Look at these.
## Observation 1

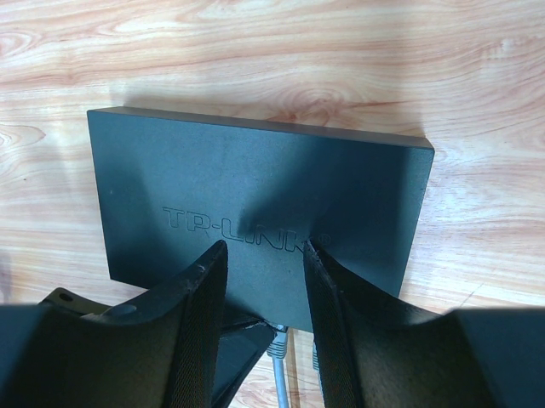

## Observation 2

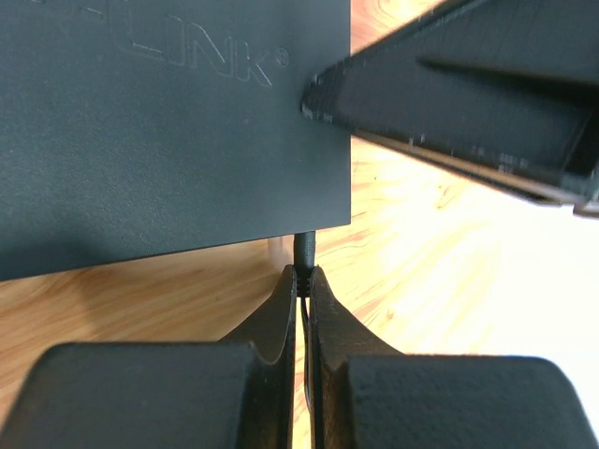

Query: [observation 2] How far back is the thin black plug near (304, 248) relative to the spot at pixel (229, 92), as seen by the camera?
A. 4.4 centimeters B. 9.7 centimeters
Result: A
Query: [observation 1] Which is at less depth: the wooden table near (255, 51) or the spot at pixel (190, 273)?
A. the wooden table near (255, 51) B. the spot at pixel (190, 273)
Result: B
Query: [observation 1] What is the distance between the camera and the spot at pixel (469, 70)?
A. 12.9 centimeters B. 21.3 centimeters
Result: A
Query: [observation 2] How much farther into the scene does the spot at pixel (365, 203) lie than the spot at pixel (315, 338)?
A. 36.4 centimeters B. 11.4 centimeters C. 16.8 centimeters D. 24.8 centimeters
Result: B
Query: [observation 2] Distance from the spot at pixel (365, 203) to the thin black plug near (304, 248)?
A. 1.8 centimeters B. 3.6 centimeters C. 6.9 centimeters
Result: C
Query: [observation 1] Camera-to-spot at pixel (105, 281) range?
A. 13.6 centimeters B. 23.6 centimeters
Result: B
